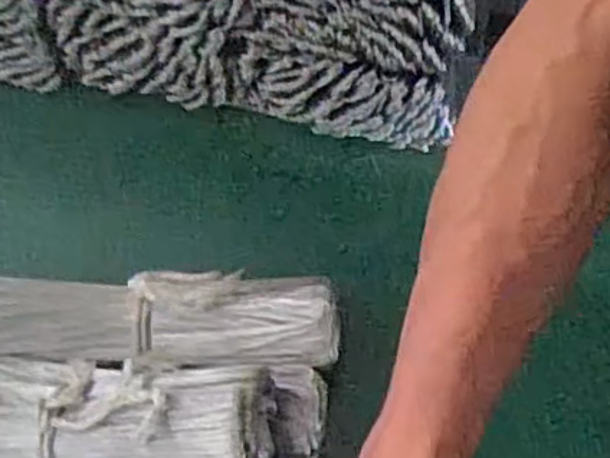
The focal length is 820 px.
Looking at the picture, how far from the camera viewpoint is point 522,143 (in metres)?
0.33

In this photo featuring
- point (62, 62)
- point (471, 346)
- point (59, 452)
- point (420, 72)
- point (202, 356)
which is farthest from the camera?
point (62, 62)

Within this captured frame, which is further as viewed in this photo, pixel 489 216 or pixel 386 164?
pixel 386 164

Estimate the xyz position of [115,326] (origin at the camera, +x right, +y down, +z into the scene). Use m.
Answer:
(-0.128, 0.066, 0.554)

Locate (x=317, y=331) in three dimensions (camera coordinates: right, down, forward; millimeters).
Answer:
(8, 66, 527)

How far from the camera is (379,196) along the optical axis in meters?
0.69

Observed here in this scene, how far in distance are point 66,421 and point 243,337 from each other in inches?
5.01

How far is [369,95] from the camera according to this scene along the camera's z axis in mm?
634

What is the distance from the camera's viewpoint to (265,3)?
2.003ft

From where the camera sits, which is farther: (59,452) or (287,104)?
(287,104)

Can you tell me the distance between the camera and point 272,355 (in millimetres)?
539

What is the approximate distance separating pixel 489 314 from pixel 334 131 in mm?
370

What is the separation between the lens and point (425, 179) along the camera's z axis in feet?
2.25

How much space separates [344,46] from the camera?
0.62 meters

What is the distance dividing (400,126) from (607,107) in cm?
33.0

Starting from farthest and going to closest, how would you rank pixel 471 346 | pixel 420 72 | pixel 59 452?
pixel 420 72, pixel 59 452, pixel 471 346

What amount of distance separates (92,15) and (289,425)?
0.38 metres

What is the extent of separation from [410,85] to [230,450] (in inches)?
12.76

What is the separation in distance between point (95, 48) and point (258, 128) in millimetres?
149

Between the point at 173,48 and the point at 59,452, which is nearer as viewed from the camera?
the point at 59,452

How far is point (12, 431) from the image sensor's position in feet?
1.57

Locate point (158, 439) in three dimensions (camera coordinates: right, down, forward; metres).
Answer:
(-0.079, 0.114, 0.443)

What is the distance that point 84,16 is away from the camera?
0.67 metres
